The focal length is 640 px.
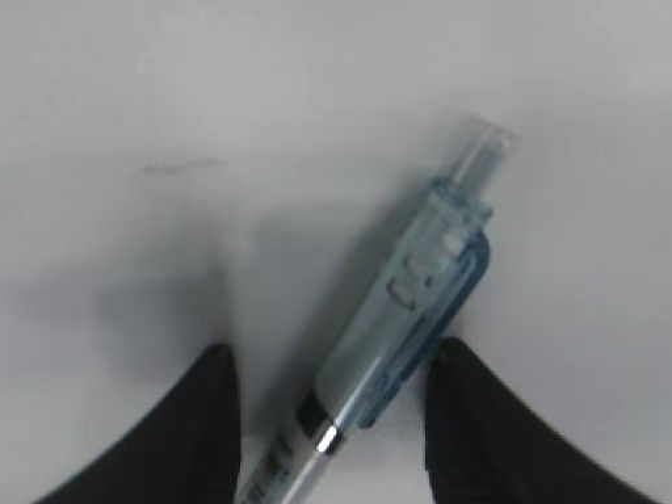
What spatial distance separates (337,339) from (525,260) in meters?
0.035

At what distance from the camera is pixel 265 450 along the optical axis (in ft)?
0.419

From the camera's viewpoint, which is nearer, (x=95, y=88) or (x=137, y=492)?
(x=137, y=492)

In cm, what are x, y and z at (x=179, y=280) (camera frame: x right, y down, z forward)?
(-2.7, 0.5, 11.2)

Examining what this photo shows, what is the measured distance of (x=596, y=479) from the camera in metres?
0.076

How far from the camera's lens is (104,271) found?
11.2cm

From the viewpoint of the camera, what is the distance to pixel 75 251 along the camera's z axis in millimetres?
110

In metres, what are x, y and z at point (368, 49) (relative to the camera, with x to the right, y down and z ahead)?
(0.005, -0.030, 0.094)

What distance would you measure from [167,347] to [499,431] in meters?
0.062

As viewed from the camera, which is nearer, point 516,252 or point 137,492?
point 137,492

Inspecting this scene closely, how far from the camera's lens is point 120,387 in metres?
0.123

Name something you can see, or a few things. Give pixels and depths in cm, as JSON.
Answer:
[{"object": "blue pen", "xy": [402, 318], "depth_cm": 10.7}]

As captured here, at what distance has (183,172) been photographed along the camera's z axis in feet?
0.340

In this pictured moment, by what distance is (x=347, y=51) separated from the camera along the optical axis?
0.310ft

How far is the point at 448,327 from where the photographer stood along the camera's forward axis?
0.115 metres

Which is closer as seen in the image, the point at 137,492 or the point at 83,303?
the point at 137,492

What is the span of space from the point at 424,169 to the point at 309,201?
0.76 inches
